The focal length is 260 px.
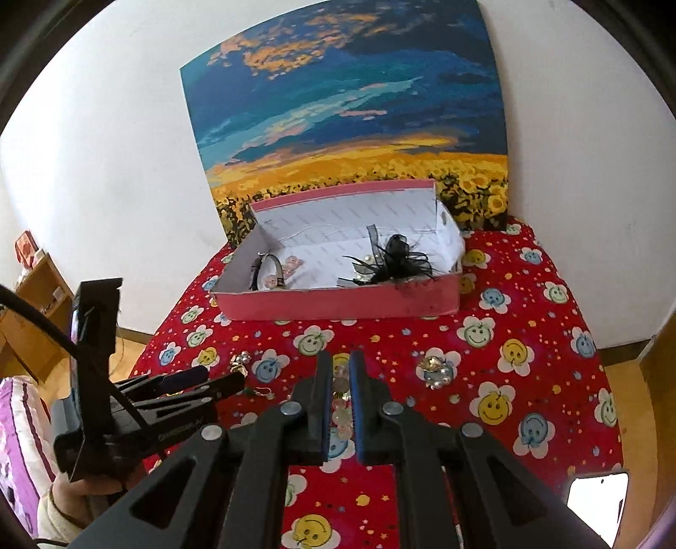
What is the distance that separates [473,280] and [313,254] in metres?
0.23

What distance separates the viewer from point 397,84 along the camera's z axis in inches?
9.96

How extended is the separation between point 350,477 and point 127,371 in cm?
146.9

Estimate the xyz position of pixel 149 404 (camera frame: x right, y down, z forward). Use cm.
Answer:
(-13.0, 7.7, 13.0)

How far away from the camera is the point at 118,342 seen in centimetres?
119.8

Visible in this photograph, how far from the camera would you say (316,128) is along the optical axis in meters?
0.32

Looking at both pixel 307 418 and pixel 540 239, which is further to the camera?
pixel 540 239

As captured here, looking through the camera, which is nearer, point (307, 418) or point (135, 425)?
point (307, 418)

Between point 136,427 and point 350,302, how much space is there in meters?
0.21

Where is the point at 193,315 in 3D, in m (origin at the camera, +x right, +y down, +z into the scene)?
(-0.214, 0.033, 0.337)

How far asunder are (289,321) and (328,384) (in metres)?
0.20

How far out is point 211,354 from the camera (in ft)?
0.89

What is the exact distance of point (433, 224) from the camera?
346mm

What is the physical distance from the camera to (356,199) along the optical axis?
342mm

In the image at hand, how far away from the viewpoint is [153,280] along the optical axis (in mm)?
719

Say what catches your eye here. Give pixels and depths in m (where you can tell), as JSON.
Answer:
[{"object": "sunflower painting", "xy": [351, 139], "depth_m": 0.316}, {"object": "pink box", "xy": [338, 302], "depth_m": 0.250}, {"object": "rhinestone brooch", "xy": [435, 372], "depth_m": 0.201}, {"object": "clear bead bracelet", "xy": [340, 406]}, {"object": "black feather clip", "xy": [397, 262], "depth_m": 0.223}]

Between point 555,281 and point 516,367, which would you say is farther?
point 555,281

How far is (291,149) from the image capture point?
341 millimetres
